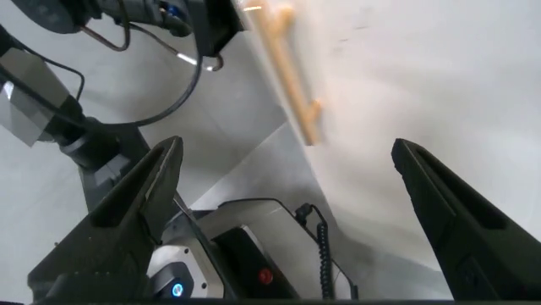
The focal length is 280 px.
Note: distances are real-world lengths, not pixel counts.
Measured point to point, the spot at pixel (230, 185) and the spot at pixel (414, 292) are 62.6cm apart.
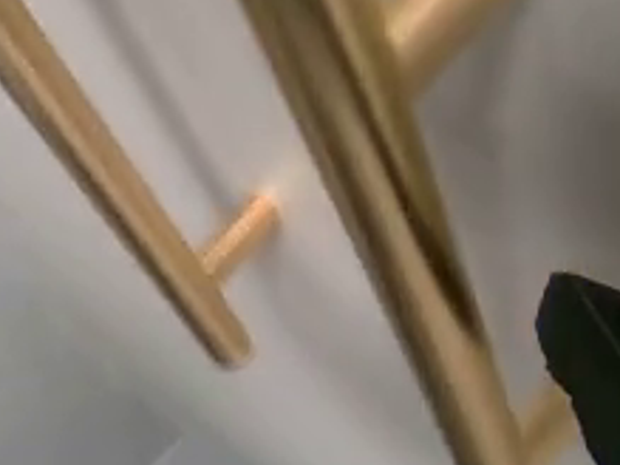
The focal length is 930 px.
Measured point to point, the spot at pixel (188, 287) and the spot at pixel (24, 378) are 54.2cm apart.
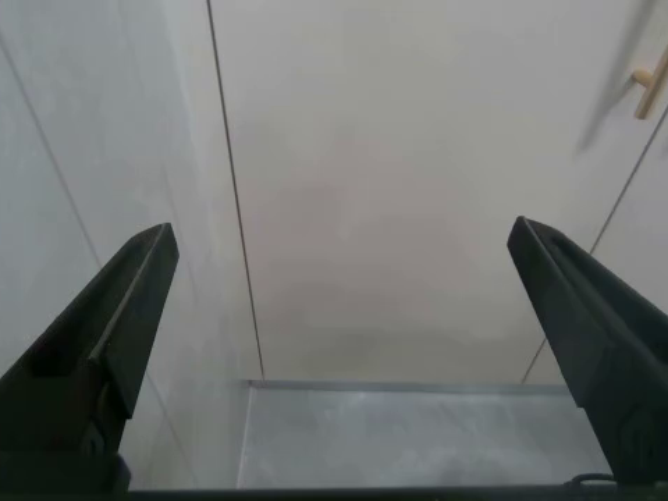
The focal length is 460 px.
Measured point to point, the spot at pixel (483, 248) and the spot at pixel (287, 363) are 31.9cm apart.
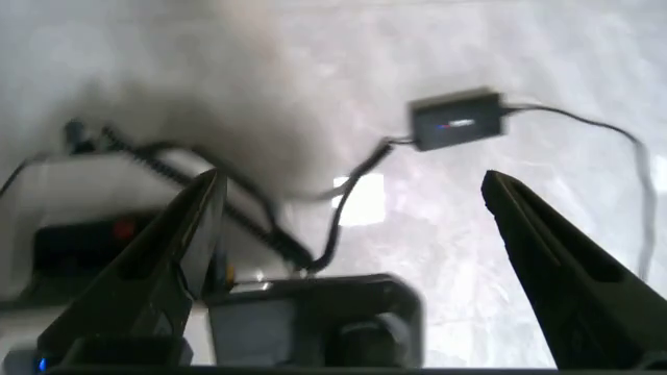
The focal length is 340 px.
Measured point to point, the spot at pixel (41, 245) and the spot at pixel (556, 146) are 107.3cm apart.
